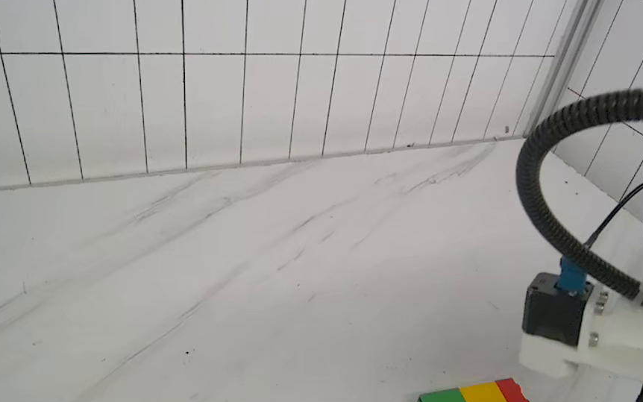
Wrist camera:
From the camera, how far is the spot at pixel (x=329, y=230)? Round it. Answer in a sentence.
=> The spot at pixel (x=329, y=230) sits about 24 in away.
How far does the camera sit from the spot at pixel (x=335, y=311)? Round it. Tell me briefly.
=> Looks like 20 in.
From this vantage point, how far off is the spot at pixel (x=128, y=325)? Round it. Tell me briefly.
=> 18 in or so.
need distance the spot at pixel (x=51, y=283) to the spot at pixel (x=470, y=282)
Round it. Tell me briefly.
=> 17 in
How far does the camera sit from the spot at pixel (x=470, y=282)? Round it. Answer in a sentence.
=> Its depth is about 23 in.
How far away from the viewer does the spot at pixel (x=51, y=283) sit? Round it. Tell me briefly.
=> 19 in or so.
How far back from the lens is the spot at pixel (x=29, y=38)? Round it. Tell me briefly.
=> Roughly 21 in from the viewpoint.
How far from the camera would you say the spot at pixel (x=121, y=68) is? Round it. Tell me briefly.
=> Roughly 23 in from the viewpoint.
